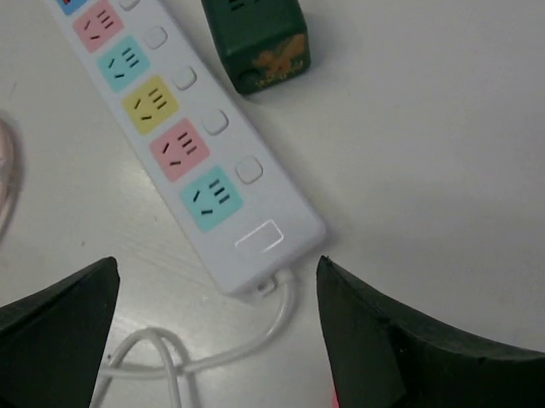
Sideways adjustment for the pink socket located at x=101, y=22? Report lengths in meters. No need to be exact.
Answer: Left: 0.09 m
Check: the dark green cube plug lies to the left of the end effector?
Answer: No
After going 0.1 m forward, am I still short of the white power strip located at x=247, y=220?
Answer: No
